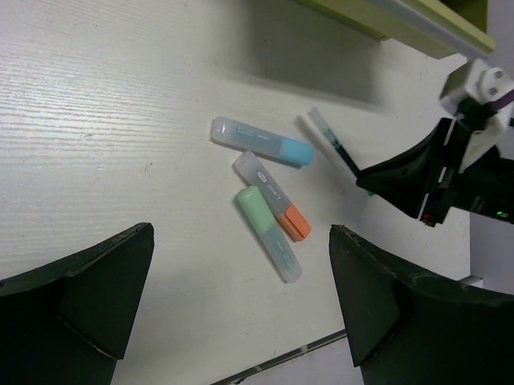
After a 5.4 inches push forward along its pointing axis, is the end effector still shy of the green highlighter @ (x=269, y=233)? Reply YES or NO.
NO
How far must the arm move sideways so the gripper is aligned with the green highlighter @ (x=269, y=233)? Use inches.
right by 0.9 inches
